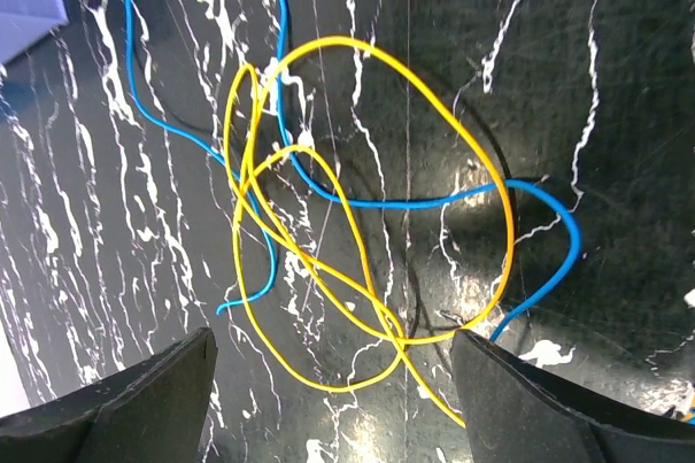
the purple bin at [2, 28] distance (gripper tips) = 28.7 centimetres
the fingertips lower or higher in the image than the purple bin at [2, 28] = lower
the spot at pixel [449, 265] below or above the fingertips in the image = above
